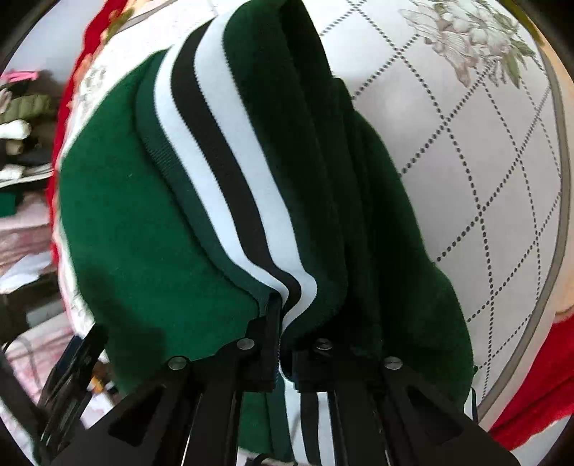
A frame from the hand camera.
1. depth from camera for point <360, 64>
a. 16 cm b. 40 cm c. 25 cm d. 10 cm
d
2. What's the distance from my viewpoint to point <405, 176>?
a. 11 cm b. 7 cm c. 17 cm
a
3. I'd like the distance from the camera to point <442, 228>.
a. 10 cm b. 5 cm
a
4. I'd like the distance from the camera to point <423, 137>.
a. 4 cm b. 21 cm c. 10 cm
c
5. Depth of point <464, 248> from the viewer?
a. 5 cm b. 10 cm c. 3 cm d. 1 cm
b
